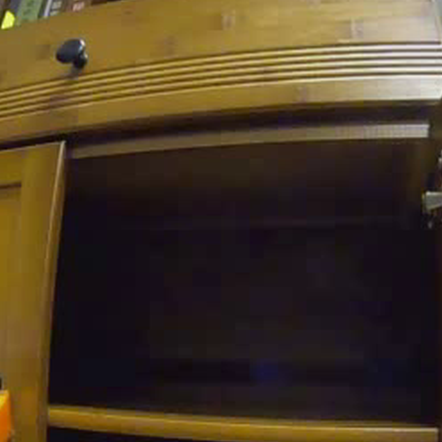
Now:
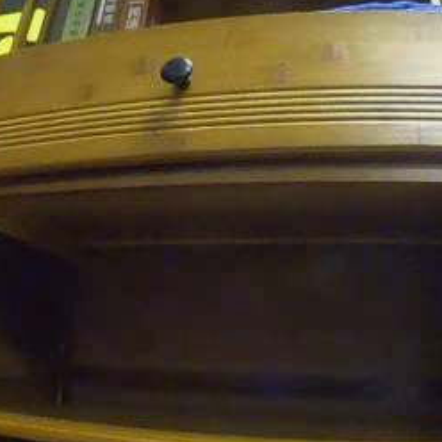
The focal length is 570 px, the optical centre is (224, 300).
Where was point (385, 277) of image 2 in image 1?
[331, 258]
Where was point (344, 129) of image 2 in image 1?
[229, 93]
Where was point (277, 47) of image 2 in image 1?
[169, 20]
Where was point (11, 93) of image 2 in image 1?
out of view
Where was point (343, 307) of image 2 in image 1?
[287, 290]
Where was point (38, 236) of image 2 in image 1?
out of view
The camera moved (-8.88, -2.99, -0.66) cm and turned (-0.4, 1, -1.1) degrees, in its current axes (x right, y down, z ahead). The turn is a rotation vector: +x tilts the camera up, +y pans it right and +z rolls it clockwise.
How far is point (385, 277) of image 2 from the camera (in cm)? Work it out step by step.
In image 1: (331, 258)
Lens distortion: too large to triangulate
Estimated depth ≈ 75.1 cm
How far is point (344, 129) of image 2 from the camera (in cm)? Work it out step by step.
In image 1: (229, 93)
Lens distortion: too large to triangulate
Estimated depth ≈ 38.9 cm
